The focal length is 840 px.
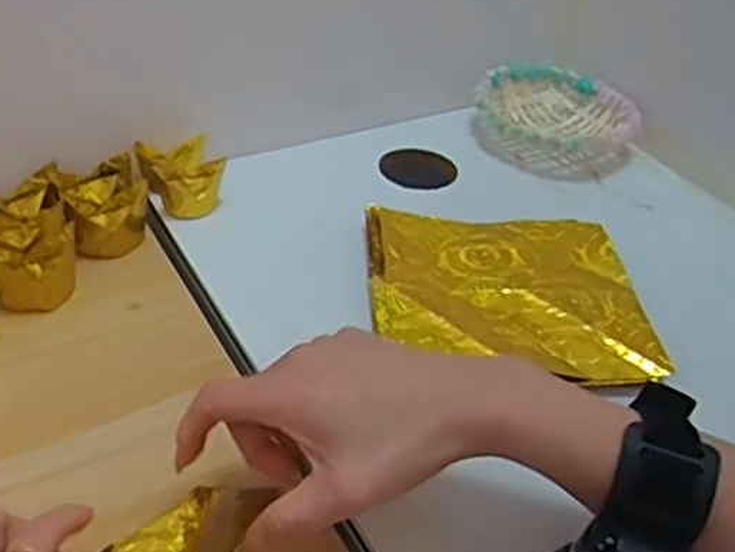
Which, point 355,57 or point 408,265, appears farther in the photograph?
point 355,57

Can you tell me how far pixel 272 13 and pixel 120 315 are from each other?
42.2cm

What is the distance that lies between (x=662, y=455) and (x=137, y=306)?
12.29 inches

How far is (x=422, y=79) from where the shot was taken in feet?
2.558

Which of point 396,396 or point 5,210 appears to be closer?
point 396,396

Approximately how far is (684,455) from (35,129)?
48.3 cm

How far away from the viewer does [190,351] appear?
48.1 centimetres

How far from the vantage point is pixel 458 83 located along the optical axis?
0.758 metres

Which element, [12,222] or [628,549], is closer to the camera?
[628,549]

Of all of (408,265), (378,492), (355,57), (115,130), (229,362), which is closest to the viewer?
(378,492)

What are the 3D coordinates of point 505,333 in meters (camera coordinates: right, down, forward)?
(0.078, 0.033, 0.488)

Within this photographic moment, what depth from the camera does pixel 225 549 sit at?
36.4 centimetres

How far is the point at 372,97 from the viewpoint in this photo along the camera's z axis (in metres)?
0.819

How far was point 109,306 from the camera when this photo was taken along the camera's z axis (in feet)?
1.675

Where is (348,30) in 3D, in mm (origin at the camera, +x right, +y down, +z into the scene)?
(-18, -233, 790)

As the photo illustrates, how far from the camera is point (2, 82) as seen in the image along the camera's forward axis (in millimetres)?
583

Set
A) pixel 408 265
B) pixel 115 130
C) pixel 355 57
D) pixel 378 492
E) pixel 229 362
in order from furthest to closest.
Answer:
pixel 355 57, pixel 115 130, pixel 408 265, pixel 229 362, pixel 378 492

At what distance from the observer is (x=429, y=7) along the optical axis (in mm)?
723

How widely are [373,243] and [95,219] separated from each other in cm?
18.7

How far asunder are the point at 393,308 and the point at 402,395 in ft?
0.468

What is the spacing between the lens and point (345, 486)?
337mm

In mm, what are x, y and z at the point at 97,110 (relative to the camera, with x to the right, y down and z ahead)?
(-199, -122, 604)

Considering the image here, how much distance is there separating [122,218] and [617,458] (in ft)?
1.141
